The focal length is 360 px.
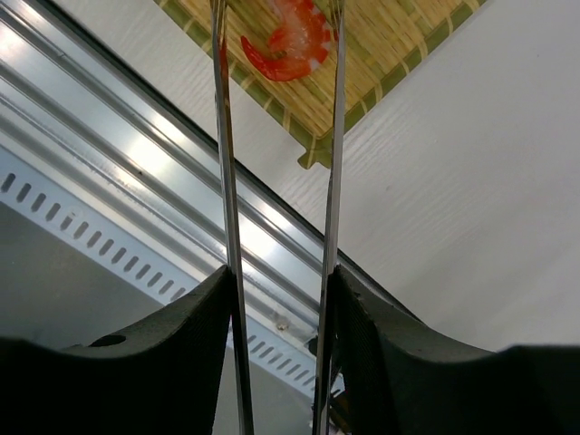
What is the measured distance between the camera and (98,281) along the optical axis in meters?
0.28

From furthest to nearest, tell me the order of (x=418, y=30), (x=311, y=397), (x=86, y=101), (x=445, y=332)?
(x=311, y=397) > (x=445, y=332) > (x=86, y=101) > (x=418, y=30)

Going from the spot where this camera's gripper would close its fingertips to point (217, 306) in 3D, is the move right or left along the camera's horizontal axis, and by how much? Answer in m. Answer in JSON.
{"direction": "left", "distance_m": 0.018}

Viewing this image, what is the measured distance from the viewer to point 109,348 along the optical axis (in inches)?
2.51

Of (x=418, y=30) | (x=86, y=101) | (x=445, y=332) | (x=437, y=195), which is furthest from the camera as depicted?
(x=445, y=332)

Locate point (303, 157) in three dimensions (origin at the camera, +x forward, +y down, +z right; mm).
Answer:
(216, -38, 8)

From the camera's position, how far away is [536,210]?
264 millimetres

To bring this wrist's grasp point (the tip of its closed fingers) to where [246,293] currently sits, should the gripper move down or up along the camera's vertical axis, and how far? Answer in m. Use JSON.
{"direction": "down", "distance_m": 0.040}

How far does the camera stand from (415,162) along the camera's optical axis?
24.6cm

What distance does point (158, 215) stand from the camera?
259 millimetres

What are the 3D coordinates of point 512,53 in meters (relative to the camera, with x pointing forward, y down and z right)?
(0.215, -0.102, 0.137)

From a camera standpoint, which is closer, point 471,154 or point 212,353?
point 212,353

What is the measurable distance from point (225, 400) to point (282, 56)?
1.055 ft

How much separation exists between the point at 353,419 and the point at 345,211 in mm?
180

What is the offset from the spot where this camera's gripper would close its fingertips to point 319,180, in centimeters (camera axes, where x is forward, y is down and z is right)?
(10.2, -4.8, 2.5)

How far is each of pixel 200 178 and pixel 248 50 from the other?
0.301ft

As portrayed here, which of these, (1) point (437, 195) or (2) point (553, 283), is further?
(2) point (553, 283)

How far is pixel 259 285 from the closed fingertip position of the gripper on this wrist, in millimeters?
146

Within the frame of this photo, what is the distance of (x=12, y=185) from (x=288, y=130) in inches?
7.79

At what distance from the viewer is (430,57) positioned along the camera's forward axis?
0.21 m

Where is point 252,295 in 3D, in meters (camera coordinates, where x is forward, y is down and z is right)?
(0.294, 0.062, -0.031)

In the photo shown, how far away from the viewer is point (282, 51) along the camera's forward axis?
20.2cm

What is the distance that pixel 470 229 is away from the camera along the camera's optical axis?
0.27 m

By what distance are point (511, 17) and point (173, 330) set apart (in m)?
0.25

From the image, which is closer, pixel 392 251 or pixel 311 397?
pixel 392 251

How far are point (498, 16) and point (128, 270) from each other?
306 mm

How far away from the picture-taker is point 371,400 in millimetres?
74
